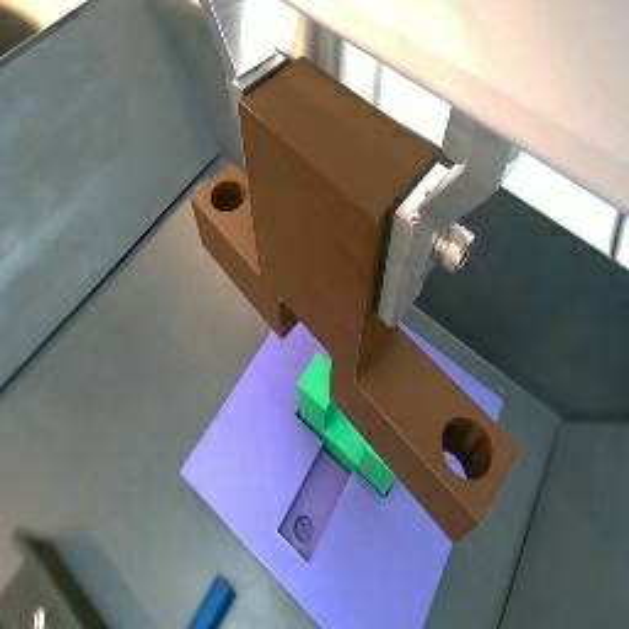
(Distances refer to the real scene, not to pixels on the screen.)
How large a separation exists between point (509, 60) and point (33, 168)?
0.543 meters

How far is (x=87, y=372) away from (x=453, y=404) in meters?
0.438

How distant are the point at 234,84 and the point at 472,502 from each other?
14.1 cm

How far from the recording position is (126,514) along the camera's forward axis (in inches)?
15.51

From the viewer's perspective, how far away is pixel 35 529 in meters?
0.388

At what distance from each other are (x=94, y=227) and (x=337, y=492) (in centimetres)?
39.1

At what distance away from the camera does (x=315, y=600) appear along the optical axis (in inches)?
12.55

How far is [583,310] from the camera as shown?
0.366 metres

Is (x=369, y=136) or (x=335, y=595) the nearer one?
(x=369, y=136)

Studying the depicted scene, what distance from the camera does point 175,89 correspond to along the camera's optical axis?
1.806ft

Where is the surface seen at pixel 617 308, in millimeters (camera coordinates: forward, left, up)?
(345, -282, 4)

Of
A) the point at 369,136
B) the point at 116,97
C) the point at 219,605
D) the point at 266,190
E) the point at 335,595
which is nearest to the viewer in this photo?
the point at 369,136

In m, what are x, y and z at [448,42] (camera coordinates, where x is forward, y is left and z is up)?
(0.069, -0.025, 0.037)

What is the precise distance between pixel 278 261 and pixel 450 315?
367 millimetres

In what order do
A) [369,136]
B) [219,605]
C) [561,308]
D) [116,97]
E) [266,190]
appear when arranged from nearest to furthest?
1. [369,136]
2. [266,190]
3. [219,605]
4. [561,308]
5. [116,97]

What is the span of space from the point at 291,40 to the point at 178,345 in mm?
316

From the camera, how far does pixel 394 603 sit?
319mm

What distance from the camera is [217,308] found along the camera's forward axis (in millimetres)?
488

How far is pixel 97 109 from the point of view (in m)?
0.494

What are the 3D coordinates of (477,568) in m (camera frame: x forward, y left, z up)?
(0.378, -0.169, -0.190)

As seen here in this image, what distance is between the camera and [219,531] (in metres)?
0.389

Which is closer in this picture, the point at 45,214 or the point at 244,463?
the point at 244,463

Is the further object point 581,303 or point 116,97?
point 116,97
